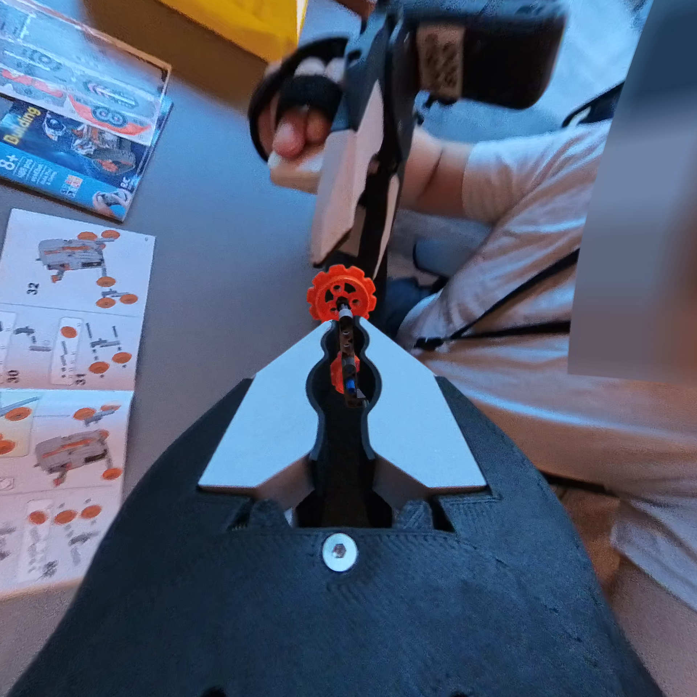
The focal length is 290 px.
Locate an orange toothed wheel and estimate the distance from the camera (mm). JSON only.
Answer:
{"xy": [341, 292], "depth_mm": 162}

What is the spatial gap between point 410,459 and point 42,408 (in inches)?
14.53

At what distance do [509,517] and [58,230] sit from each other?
45.3cm

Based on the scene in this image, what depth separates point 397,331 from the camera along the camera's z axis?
1.974 feet

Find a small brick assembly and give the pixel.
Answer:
(346,341)

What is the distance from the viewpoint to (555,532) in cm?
5.6

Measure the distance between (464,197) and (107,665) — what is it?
0.496 m

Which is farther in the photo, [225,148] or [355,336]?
[225,148]

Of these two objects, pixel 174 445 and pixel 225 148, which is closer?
pixel 174 445

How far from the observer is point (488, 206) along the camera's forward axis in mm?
414

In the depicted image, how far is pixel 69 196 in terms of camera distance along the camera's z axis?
0.315 meters

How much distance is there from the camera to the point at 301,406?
8.5 centimetres

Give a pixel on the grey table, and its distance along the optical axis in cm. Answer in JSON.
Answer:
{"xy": [219, 226], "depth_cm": 38.3}

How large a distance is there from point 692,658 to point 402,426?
0.407 m

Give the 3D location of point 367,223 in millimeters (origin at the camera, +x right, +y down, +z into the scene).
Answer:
(13, -87, 204)

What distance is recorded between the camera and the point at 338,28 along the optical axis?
51.7 centimetres

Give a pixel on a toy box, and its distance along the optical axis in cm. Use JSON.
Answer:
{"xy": [75, 132], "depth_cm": 32.9}

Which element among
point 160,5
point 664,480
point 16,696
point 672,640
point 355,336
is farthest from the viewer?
point 160,5

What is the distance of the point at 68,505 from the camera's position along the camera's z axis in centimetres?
28.3

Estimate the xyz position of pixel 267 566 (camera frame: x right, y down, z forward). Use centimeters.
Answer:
(-1.3, 3.6, 4.8)

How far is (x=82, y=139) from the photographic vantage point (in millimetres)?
331
